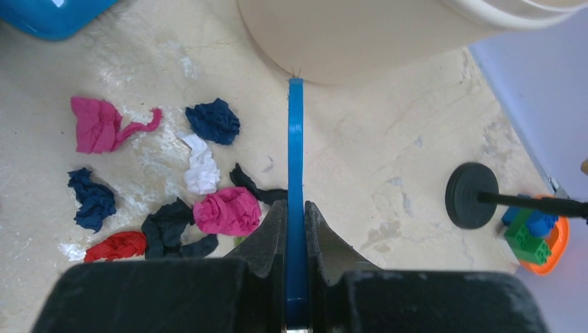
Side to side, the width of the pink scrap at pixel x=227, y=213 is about 68 millimeters.
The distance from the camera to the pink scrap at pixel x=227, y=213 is 310 millimeters.
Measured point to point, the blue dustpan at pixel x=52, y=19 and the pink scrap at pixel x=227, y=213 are 235 millimeters apart.
